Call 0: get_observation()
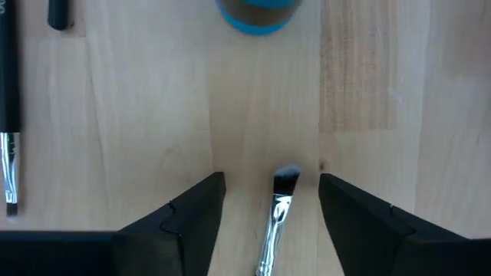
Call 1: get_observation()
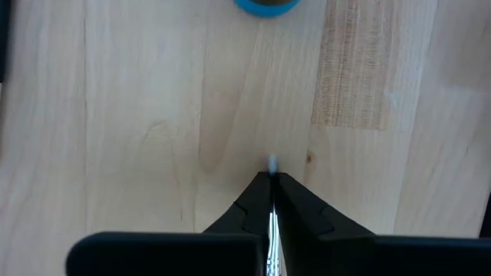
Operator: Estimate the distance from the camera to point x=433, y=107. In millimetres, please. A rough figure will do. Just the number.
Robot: 90
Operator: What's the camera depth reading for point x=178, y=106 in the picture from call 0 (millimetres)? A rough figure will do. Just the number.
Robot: 88
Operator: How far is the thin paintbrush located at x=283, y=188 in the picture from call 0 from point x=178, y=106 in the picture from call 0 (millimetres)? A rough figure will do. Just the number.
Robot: 49
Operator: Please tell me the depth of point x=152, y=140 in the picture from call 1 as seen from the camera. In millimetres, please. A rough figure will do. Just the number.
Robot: 89
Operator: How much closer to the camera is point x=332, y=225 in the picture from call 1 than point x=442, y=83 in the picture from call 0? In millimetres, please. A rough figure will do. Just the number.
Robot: 30
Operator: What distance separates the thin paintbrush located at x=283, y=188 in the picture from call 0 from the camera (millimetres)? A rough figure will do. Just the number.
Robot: 96
